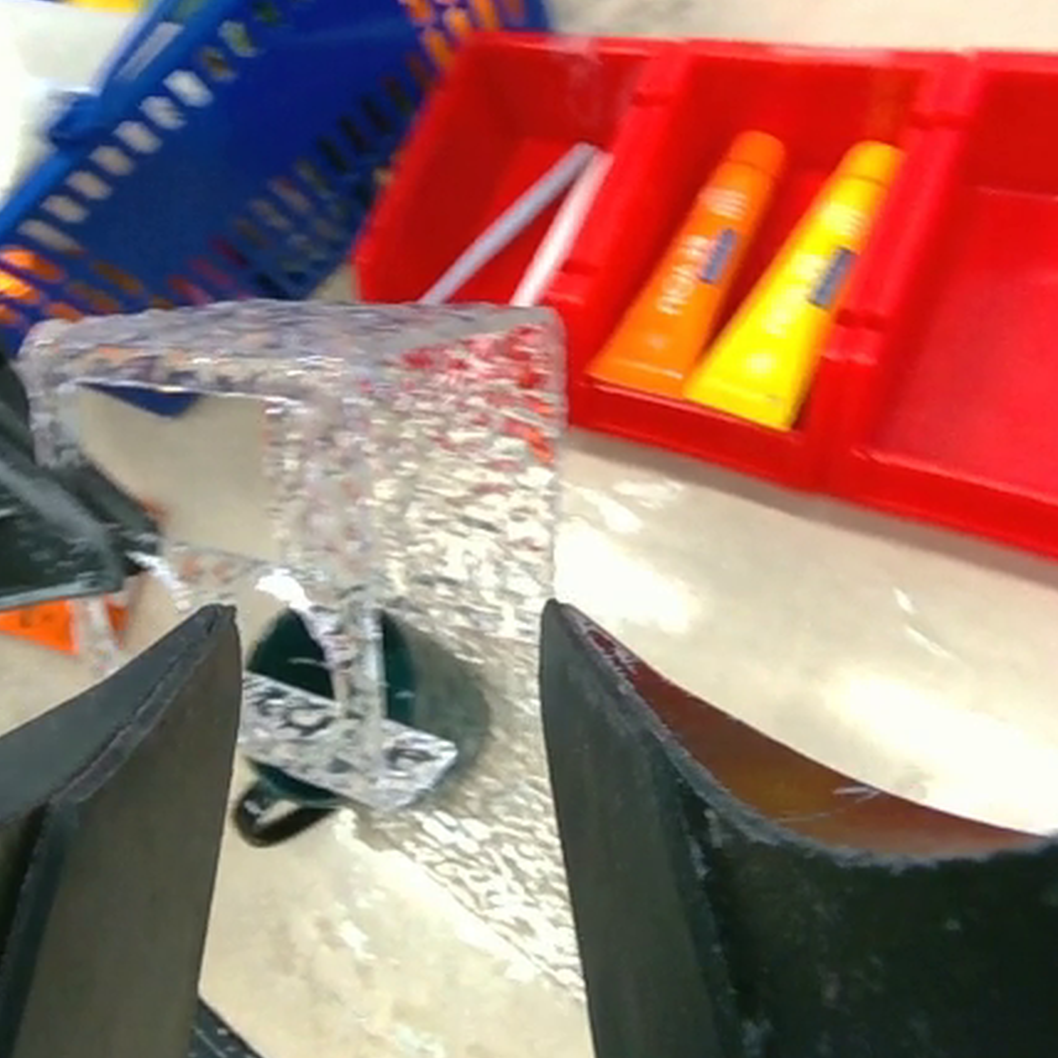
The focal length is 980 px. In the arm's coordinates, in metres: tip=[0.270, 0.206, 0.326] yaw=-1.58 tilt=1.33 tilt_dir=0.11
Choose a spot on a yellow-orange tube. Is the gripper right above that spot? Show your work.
Yellow-orange tube: pixel (757, 369)
Where the gripper would land: (732, 823)
Error right in the image ~ 0.044 m
Error up in the image ~ 0.178 m
Image right, in the arm's axes = (cos(yaw), sin(yaw)) = (cos(-1.58), sin(-1.58)) = (-0.009, -1.000)
Image up, in the arm's axes = (-sin(yaw), cos(yaw)) = (1.000, -0.009)
Move = error right * image right + error up * image up = 0.044 * (-0.009, -1.000) + 0.178 * (1.000, -0.009) = (0.178, -0.046) m
Goal = tip + move = (0.270, 0.206) + (0.178, -0.046) = (0.448, 0.160) m
Distance to move = sqrt(0.178**2 + (-0.046)**2) = 0.184 m
Lined up (within 0.02 m)? 0.184 >= 0.02, so no
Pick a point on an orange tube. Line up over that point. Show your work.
Orange tube: pixel (658, 342)
Where the gripper would land: (732, 823)
Error right in the image ~ 0.005 m, after correcting for the viewing angle (in raw pixels, the point is left of the landing spot)
Error up in the image ~ 0.203 m
Image right, in the arm's axes = (cos(yaw), sin(yaw)) = (cos(-1.58), sin(-1.58)) = (-0.009, -1.000)
Image up, in the arm's axes = (-sin(yaw), cos(yaw)) = (1.000, -0.009)
Move = error right * image right + error up * image up = 0.005 * (-0.009, -1.000) + 0.203 * (1.000, -0.009) = (0.203, -0.007) m
Goal = tip + move = (0.270, 0.206) + (0.203, -0.007) = (0.473, 0.199) m
Distance to move = sqrt(0.203**2 + (-0.007)**2) = 0.203 m
Lined up already (within 0.02 m)? 0.203 >= 0.02, so no
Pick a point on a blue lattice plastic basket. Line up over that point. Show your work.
Blue lattice plastic basket: pixel (231, 147)
Where the gripper would land: (732, 823)
Error right in the image ~ -0.171 m
Error up in the image ~ 0.315 m
Image right, in the arm's axes = (cos(yaw), sin(yaw)) = (cos(-1.58), sin(-1.58)) = (-0.009, -1.000)
Image up, in the arm's axes = (-sin(yaw), cos(yaw)) = (1.000, -0.009)
Move = error right * image right + error up * image up = -0.171 * (-0.009, -1.000) + 0.315 * (1.000, -0.009) = (0.317, 0.168) m
Goal = tip + move = (0.270, 0.206) + (0.317, 0.168) = (0.587, 0.374) m
Distance to move = sqrt(0.317**2 + 0.168**2) = 0.359 m
Lined up already (within 0.02 m)? 0.359 >= 0.02, so no
